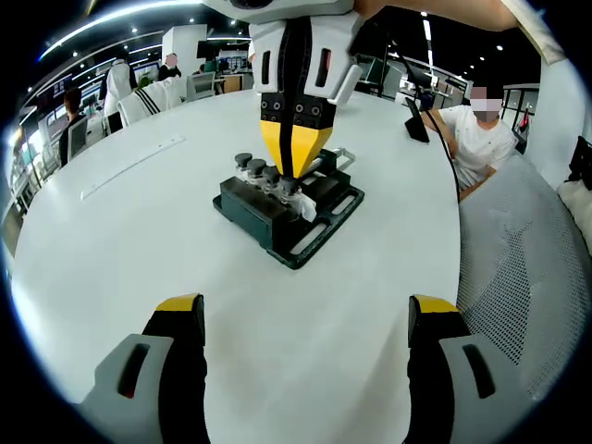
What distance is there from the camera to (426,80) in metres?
3.348

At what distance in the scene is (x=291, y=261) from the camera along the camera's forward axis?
0.170 m

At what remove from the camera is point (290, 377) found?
100 mm

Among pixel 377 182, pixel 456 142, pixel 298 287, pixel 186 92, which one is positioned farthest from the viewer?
pixel 186 92

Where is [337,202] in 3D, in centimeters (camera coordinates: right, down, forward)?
(4.3, -1.6, 24.2)

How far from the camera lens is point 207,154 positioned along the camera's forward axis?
0.328m

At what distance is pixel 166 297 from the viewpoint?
0.130m

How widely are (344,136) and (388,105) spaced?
0.955 meters

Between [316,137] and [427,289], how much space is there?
0.580 feet

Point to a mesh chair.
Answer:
(518, 278)

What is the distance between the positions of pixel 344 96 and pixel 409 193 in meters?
0.234

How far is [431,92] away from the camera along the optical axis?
360.9 cm

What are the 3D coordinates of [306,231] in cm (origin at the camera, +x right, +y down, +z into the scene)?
(0.4, 1.7, 20.2)

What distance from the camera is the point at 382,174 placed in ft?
1.053

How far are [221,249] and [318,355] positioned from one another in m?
0.130

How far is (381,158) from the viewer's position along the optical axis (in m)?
0.373

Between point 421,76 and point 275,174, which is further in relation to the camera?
point 421,76

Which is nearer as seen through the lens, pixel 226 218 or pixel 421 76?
pixel 226 218
